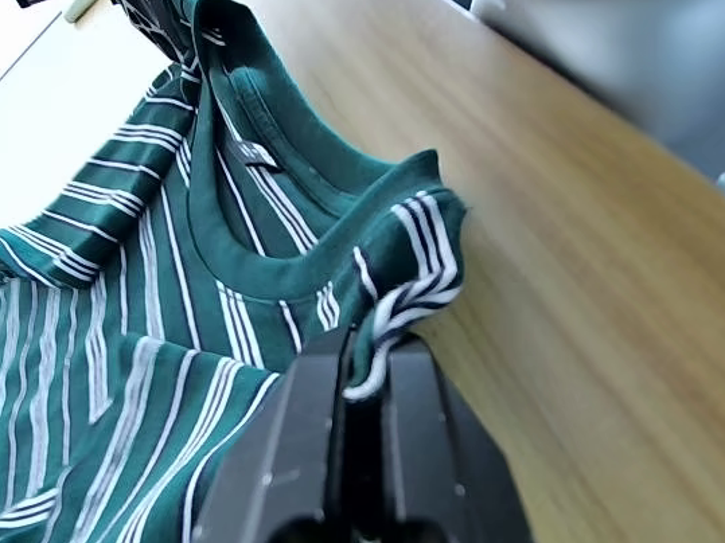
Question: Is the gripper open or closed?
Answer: Closed on some fabric

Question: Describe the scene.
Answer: A dark green shirt with white and dark stripes lies crumpled on a light wood-grain surface. A black gripper at the bottom is pinching part of it near the collar. The top left is brightly lit, and there is a blurry grey area at the top right.

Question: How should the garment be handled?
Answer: Grip it firmly and lift gently, without snagging or stretching it

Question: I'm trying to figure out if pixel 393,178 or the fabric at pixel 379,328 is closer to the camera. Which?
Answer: The fabric at pixel 379,328.

